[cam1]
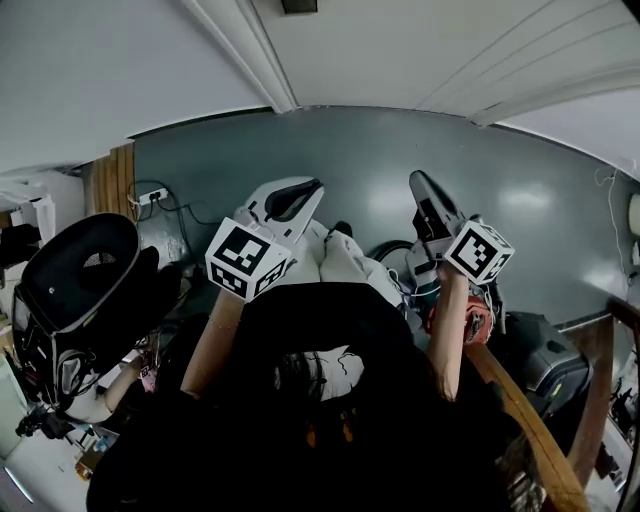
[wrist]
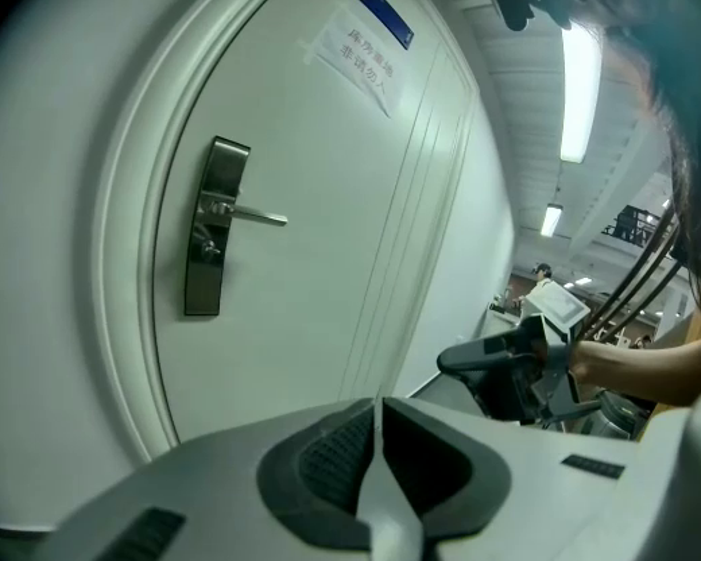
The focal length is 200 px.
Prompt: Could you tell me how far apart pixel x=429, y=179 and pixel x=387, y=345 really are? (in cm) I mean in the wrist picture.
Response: 72.9

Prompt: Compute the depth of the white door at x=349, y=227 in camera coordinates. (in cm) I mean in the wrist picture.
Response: 55.7

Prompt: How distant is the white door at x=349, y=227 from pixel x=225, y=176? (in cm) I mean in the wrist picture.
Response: 32.2

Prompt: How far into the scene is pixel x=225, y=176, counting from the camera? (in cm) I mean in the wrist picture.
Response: 32.6

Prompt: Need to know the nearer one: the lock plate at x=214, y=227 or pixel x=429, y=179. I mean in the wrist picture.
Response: lock plate at x=214, y=227

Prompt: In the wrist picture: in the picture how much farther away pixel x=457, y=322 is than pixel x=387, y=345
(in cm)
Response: 71.5

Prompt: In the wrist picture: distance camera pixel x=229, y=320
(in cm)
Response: 40.8

